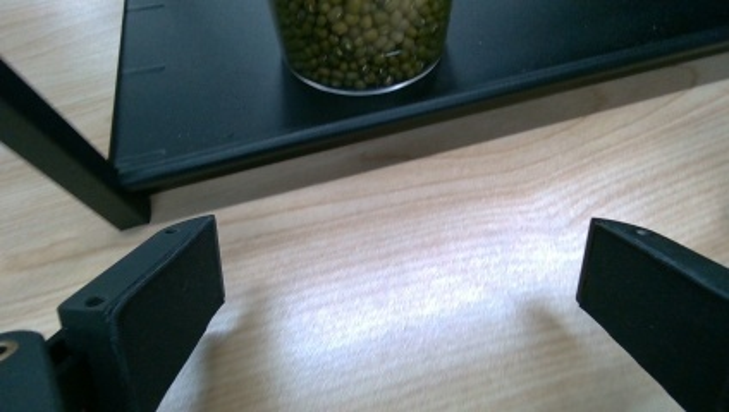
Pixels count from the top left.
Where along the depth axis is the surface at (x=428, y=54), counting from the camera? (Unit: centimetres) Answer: About 13.1 centimetres.
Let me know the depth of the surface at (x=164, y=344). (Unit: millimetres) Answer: Roughly 66 millimetres.
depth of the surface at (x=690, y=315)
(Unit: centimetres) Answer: 6.2 centimetres or so.
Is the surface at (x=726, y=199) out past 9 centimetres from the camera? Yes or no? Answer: Yes
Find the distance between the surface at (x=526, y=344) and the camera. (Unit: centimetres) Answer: That's 9.8 centimetres.
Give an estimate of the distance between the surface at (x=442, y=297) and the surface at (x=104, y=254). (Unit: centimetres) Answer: It's about 10.5 centimetres.
